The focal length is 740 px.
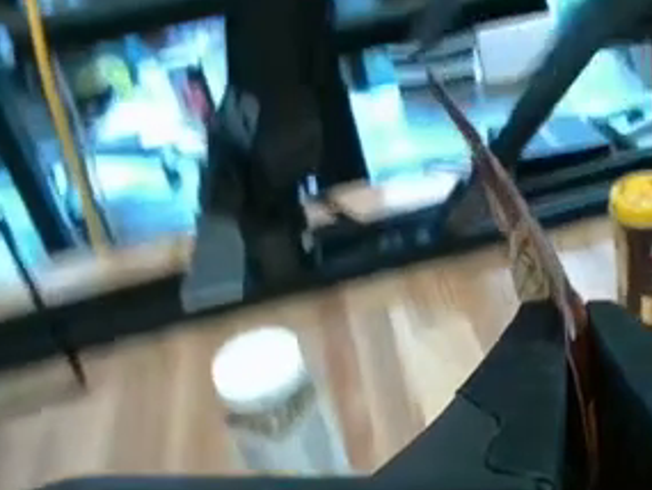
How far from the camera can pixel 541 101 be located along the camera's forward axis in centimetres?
57.4

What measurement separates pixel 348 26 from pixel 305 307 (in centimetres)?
45.8

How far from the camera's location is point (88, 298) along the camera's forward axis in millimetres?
700

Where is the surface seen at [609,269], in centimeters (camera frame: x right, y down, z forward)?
(22.3, 2.0, 55.6)

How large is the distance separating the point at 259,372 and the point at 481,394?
327 millimetres

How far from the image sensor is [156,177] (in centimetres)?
307.2

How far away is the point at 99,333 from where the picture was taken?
64.9 cm

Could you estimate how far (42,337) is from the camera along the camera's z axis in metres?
0.664

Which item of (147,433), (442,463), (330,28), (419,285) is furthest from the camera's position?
(330,28)

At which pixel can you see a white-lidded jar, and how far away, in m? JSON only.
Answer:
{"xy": [264, 392], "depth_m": 0.385}

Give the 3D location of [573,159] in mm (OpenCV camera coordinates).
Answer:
(238, -83, 686)

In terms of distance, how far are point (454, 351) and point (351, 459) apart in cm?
10.9

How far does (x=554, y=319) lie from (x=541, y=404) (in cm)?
2.5

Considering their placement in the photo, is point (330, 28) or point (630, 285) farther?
point (330, 28)

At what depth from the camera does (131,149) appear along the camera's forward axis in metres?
3.259

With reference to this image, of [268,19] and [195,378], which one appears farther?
[195,378]

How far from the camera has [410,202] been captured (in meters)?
0.703

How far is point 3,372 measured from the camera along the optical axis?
66.3 cm
